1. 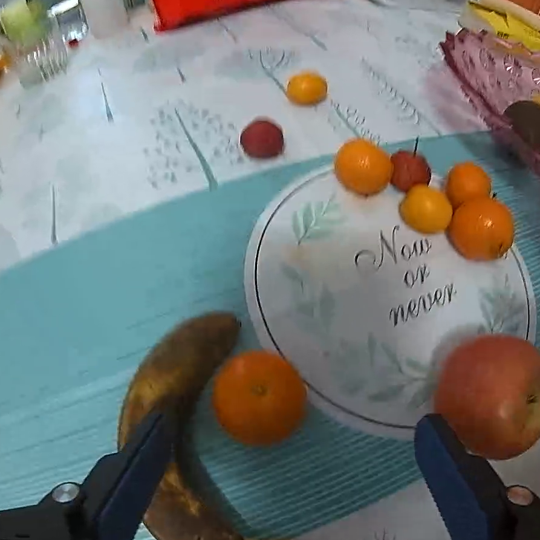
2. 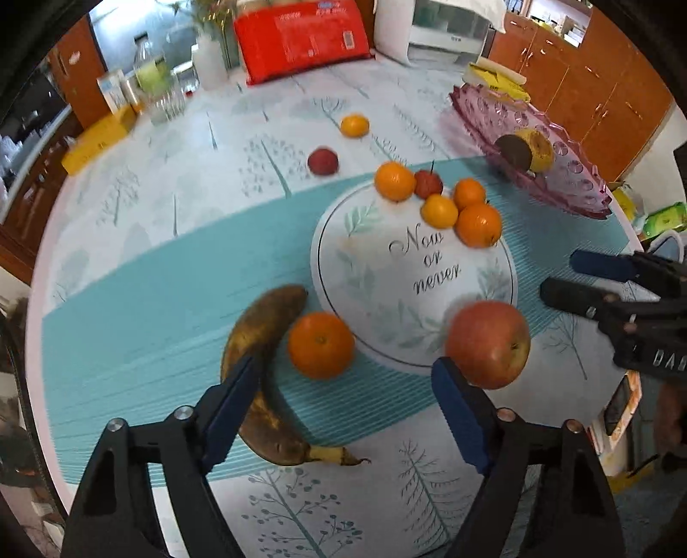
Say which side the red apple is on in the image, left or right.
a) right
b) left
a
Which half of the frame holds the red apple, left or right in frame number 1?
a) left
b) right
b
